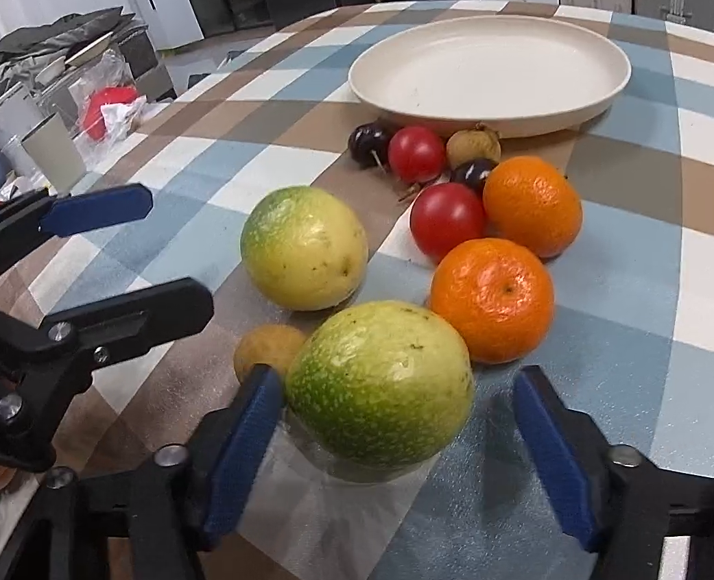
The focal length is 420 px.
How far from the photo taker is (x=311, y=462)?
13.5 cm

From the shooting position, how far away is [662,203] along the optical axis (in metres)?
0.16

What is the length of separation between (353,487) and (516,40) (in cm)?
34.6

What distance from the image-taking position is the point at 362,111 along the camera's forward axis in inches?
11.07

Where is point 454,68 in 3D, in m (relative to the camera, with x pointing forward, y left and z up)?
(0.289, -0.073, 0.172)

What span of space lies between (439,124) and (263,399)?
0.539 ft

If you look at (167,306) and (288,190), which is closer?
(167,306)

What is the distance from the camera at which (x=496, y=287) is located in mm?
120

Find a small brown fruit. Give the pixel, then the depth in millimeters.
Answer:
[265, 349], 138 millimeters

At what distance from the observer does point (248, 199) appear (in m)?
0.24

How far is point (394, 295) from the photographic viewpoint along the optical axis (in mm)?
171

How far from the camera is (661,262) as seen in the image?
0.468 ft

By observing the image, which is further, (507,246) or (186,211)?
(186,211)

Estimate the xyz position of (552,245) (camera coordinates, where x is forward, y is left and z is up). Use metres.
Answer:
(0.143, -0.072, 0.016)

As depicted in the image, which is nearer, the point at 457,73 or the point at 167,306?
the point at 167,306

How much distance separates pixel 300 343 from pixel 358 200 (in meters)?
0.10

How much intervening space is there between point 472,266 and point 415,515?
0.260 ft

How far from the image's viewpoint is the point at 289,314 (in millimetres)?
178
